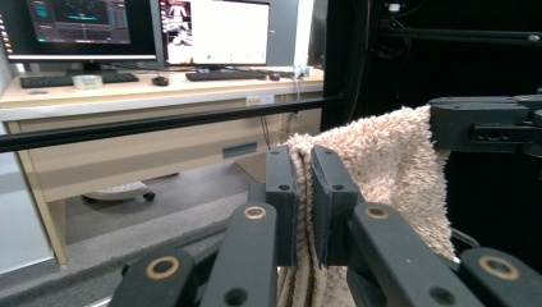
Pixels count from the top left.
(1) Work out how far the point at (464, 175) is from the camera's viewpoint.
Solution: about 1.103 m
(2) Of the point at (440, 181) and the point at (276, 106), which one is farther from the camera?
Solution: the point at (276, 106)
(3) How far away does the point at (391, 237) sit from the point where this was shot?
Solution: about 0.062 m
